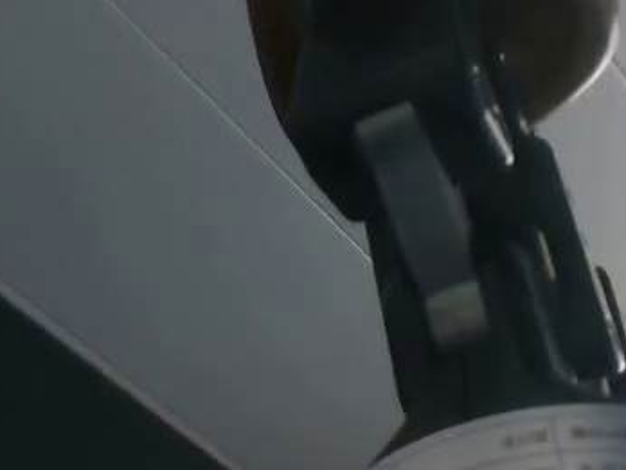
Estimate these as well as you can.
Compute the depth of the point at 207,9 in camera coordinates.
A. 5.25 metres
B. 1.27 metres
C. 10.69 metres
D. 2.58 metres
B
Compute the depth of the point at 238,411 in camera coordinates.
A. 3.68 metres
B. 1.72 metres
B
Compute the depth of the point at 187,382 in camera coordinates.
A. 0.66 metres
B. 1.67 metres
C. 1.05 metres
B
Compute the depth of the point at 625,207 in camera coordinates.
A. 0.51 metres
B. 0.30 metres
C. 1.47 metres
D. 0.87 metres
C
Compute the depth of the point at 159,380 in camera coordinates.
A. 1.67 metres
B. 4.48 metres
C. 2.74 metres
A
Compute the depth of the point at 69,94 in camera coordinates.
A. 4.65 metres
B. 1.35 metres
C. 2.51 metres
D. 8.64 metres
B
